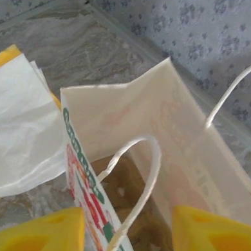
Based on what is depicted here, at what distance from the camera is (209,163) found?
0.759 feet

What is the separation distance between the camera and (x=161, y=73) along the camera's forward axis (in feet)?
0.78

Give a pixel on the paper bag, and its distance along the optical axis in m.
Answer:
(172, 132), 0.271 m

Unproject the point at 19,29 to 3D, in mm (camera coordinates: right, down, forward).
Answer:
(-243, -221, 574)

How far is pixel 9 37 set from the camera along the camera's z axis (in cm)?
55.7

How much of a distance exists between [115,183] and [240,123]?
0.34 metres

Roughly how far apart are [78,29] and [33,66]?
0.22m

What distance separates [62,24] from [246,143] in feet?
1.65

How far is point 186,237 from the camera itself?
0.241ft

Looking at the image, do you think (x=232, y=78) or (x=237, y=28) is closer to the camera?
(x=237, y=28)

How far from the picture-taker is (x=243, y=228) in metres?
0.07

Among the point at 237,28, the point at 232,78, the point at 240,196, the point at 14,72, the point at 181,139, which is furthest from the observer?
the point at 232,78

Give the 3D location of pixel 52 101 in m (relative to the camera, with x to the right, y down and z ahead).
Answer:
(-0.123, -0.039, 0.423)

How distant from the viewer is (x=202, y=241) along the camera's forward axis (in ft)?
0.21

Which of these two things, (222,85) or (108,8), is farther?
(108,8)

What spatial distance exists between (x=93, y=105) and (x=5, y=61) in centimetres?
28.3

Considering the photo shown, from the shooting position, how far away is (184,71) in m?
0.65

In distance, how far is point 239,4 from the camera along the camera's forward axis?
1.511 ft
